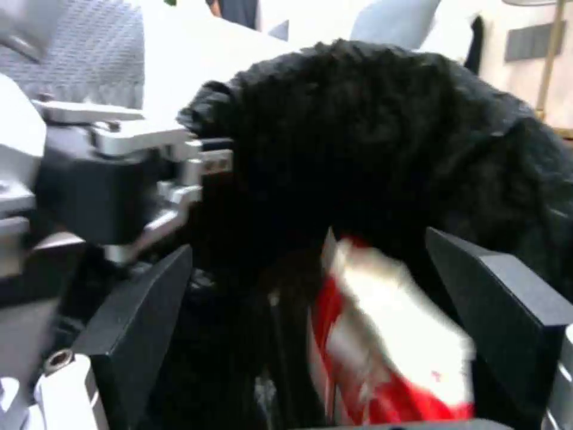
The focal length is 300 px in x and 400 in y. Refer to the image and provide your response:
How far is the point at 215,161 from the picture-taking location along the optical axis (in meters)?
0.176

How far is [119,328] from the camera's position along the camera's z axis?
0.078 meters

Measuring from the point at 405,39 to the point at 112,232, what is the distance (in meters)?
1.278

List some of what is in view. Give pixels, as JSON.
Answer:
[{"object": "red snack bag", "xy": [388, 352]}]

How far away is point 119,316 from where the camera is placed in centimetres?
8.3

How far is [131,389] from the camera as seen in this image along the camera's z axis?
81 millimetres

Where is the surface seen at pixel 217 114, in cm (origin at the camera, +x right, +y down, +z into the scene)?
(-4.3, -4.6, 18.6)

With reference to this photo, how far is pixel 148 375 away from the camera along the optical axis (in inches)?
3.55

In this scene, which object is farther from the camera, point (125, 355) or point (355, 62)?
point (355, 62)

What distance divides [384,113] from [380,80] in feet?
0.058

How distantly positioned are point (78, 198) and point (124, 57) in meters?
0.356

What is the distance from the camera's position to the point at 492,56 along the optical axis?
48.02 inches

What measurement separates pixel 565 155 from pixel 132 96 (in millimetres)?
456

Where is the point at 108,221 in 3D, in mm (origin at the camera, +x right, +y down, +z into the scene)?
(-73, 3, 120)

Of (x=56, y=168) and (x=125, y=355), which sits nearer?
(x=125, y=355)

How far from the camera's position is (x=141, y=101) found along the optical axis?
41.8 centimetres

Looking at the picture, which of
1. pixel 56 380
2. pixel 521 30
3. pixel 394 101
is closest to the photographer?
pixel 56 380

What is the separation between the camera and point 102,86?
389 mm
